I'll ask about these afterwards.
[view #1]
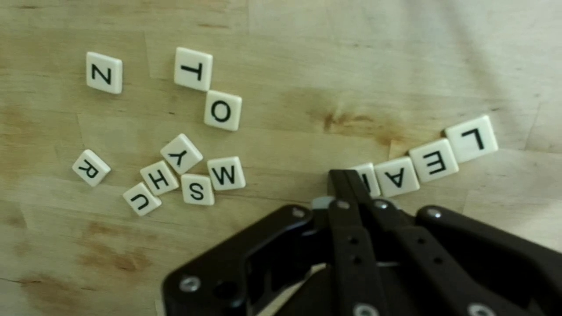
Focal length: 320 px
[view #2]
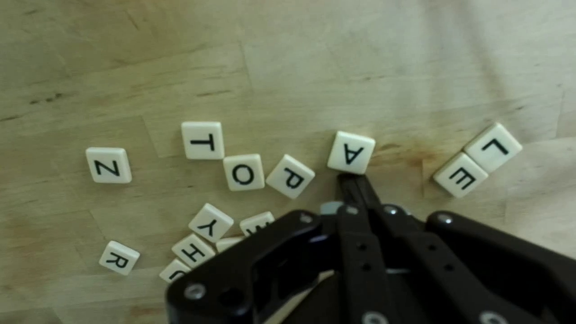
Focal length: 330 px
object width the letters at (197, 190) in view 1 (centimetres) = 1.9
